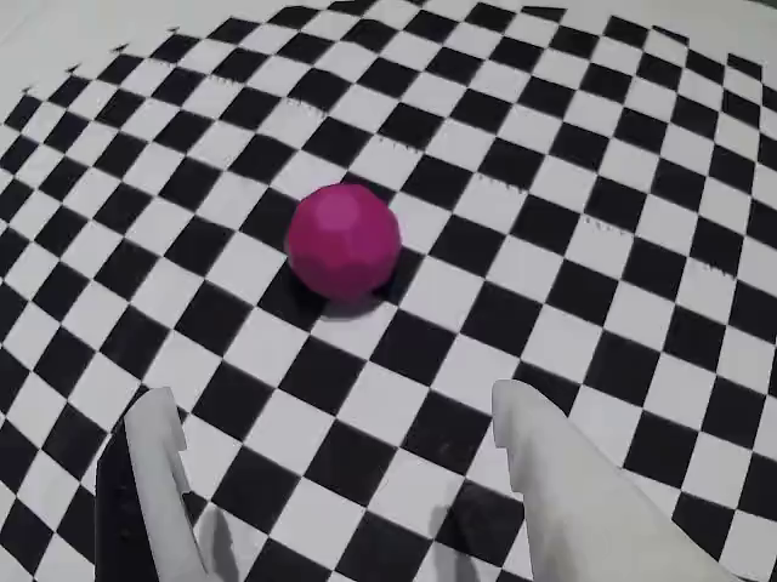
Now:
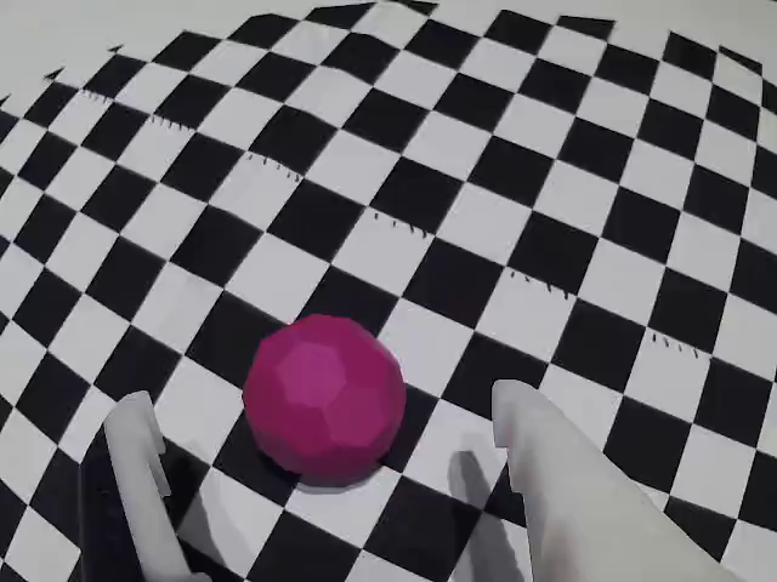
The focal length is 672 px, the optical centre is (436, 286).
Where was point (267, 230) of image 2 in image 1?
[301, 149]
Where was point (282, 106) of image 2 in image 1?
[311, 68]
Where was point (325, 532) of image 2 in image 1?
[340, 349]
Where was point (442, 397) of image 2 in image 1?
[428, 255]
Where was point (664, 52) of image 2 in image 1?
[605, 30]
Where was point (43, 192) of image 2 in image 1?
[118, 130]
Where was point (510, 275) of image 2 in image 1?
[479, 179]
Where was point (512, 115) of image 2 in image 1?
[483, 75]
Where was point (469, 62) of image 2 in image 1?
[451, 39]
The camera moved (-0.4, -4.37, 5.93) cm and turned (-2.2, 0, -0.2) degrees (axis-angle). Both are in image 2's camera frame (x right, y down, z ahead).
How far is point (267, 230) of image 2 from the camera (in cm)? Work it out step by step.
Same point in image 1: (301, 149)
Lens distortion: small
With the camera's turn undone = (301, 149) rotated by (2.2, 0, 0.2) degrees = (300, 121)
Disparity in y = 121 − 230 = -109 px
Pixels from centre = 121 − 286 = -165 px
Depth = (focal length × move down − pixels from centre × move ahead) / disparity = (672 × (-4.37) − (-165) × 5.93) / (-109) = (-2936.64 − (-978.45)) / (-109) = -1958.19 / (-109) = 18.0 cm
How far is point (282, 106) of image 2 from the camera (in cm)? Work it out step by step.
Same point in image 1: (311, 68)
Lens distortion: too large to triangulate
Depth ≈ 19.2 cm
